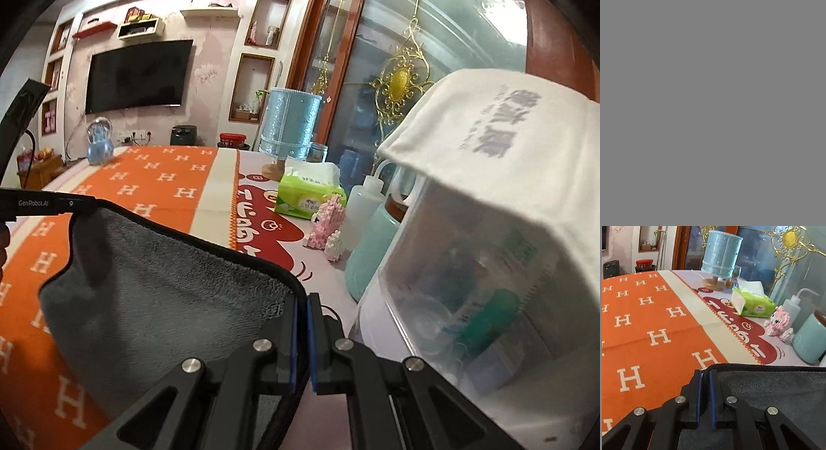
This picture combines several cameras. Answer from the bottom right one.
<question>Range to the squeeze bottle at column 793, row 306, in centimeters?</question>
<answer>35.7</answer>
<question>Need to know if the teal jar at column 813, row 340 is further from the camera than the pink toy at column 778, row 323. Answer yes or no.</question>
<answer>no</answer>
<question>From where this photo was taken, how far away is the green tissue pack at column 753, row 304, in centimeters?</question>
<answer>40.4</answer>
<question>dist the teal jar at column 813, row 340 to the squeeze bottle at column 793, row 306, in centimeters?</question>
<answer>12.6</answer>
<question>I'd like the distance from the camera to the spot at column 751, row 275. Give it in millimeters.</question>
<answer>602</answer>
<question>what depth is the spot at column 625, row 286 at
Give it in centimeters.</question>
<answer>42.0</answer>
